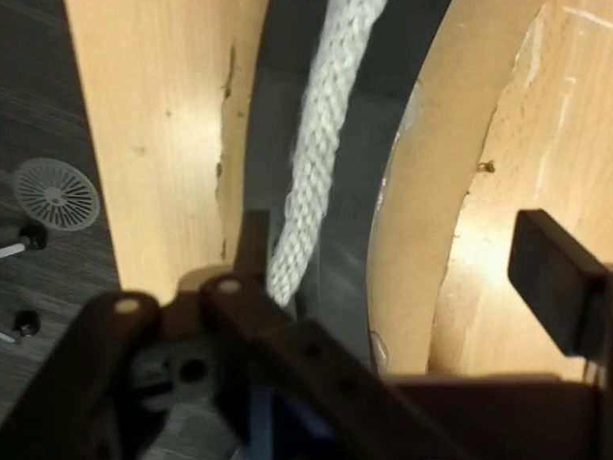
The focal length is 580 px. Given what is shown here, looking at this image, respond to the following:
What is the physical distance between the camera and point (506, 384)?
0.10 m

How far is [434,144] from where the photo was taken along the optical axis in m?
0.27

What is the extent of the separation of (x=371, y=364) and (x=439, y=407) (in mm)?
260

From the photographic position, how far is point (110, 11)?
0.30m

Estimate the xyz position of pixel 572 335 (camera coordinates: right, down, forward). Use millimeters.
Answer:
(64, 25, 141)

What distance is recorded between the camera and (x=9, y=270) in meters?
1.73

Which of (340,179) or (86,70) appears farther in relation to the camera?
(86,70)

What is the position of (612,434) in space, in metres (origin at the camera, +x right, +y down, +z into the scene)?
(0.038, 0.026, 0.074)

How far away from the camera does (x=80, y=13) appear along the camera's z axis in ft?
1.00

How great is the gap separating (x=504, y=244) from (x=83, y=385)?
326 mm

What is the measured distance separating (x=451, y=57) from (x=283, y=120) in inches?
2.98

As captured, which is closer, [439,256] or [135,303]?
[135,303]

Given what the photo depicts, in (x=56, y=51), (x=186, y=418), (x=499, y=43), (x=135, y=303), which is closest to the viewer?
(x=135, y=303)

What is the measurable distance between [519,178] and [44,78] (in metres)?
1.27

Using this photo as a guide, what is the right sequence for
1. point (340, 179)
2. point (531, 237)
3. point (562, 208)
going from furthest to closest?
point (562, 208) > point (340, 179) > point (531, 237)

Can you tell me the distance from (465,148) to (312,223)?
0.08 metres

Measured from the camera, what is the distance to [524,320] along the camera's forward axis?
41.2cm

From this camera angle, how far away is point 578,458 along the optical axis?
0.263 feet

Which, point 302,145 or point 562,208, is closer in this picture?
point 302,145

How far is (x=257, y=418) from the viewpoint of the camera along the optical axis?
0.330ft

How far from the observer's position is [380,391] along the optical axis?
8.3cm

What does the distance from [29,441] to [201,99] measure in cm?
27.2

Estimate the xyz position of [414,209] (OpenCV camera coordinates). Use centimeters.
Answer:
(5.5, -1.1, 29.5)
